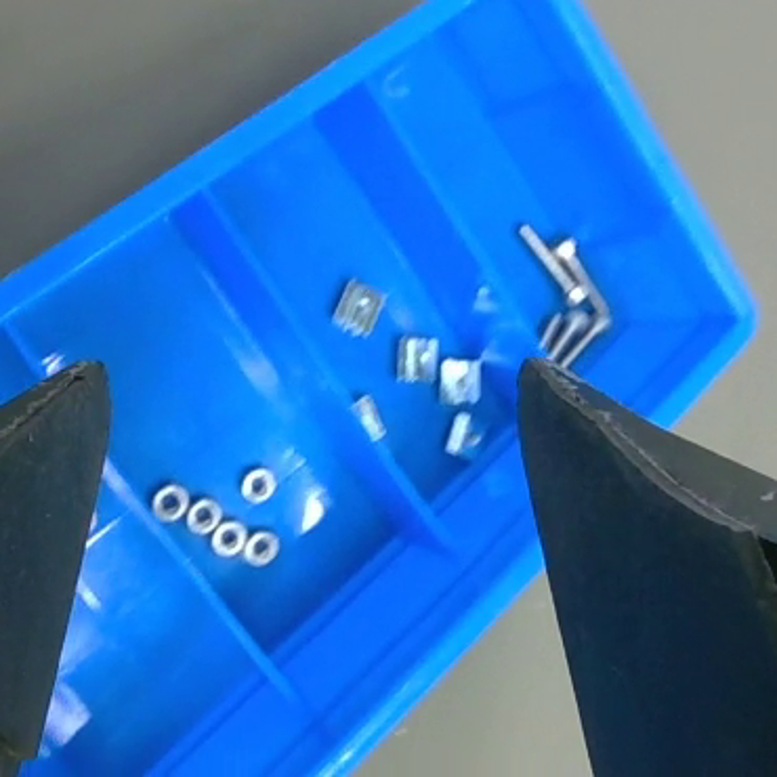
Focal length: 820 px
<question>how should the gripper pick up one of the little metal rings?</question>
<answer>gently, by its outer edge</answer>
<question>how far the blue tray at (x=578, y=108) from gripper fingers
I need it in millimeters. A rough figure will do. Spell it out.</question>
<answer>Two hundred fifty-eight millimetres.</answer>
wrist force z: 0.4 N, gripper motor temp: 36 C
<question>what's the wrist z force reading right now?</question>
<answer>The wrist z force reads 0.4 N.</answer>
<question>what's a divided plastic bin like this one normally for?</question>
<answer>It's for keeping small parts sorted and separate.</answer>
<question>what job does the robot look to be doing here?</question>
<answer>picking small metal parts</answer>
